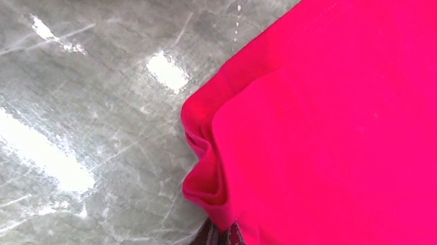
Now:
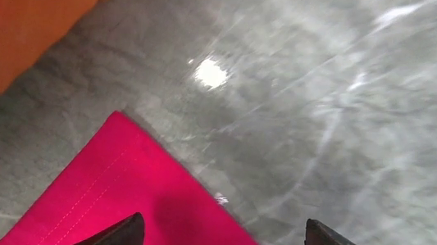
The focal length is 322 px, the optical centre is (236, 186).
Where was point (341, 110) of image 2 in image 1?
out of view
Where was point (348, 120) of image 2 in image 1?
out of view
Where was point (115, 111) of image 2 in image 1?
out of view
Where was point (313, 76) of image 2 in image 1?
out of view
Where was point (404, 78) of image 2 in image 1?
out of view
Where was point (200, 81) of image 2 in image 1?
out of view
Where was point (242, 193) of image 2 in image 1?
out of view
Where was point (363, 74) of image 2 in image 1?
out of view
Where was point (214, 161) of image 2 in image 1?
out of view
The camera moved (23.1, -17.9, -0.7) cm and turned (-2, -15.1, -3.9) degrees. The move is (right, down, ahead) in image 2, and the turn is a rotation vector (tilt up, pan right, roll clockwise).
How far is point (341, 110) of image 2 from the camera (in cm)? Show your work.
In image 1: out of view, so can't triangulate
Depth by eye ≈ 15.5 cm
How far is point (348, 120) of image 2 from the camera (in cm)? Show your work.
In image 1: out of view, so can't triangulate
Depth by eye ≈ 15.7 cm
